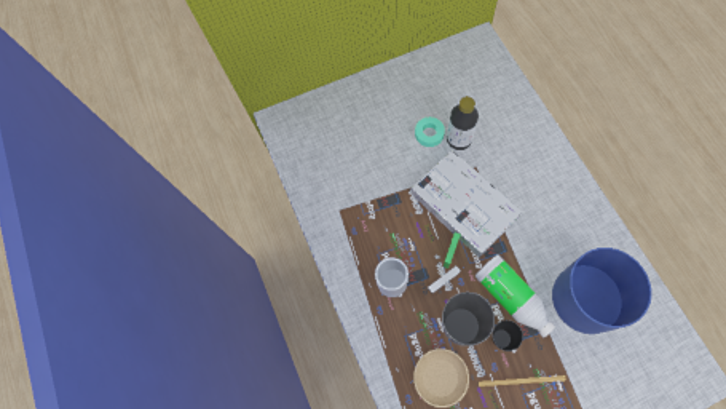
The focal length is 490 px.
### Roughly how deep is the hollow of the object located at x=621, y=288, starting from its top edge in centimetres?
11.0

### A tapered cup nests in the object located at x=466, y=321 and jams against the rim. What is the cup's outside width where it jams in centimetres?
8.4

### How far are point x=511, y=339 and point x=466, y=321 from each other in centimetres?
8.6

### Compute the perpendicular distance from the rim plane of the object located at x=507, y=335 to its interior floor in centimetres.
5.5

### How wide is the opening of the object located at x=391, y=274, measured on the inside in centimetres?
5.2

